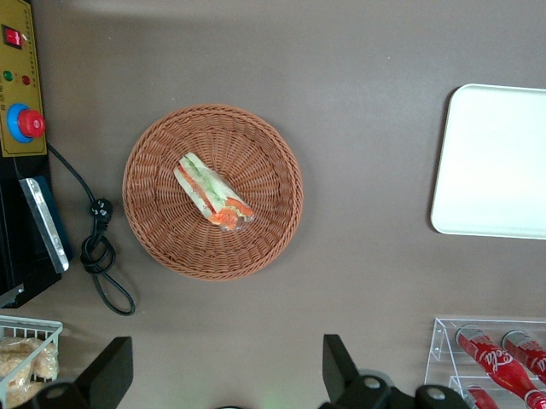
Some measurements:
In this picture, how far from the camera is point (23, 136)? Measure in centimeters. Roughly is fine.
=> 48cm
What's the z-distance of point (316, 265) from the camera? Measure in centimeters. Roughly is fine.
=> 62cm
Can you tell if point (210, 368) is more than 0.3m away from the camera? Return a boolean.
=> true
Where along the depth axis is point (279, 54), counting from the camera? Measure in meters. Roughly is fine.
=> 0.56m
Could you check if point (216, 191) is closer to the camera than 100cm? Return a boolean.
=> true
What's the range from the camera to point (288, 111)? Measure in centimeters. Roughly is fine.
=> 57cm
